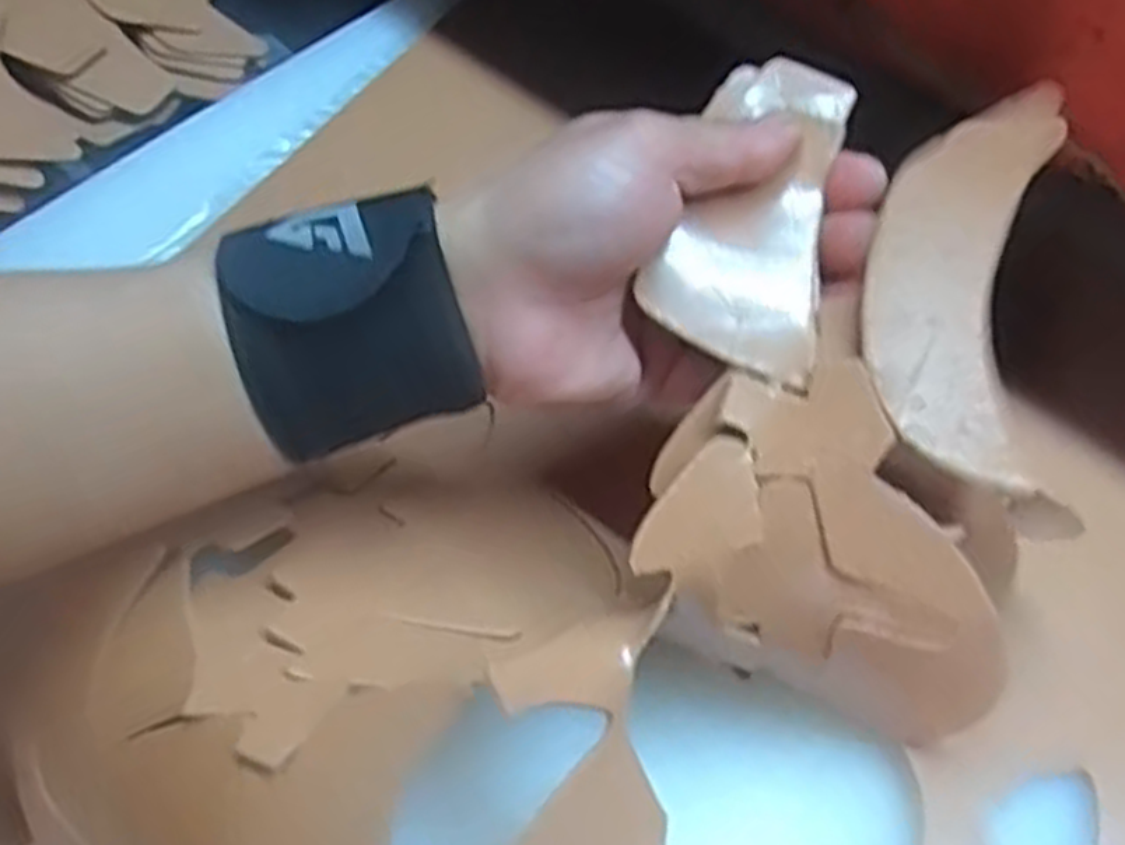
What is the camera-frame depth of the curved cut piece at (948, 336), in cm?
26.2
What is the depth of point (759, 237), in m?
0.282
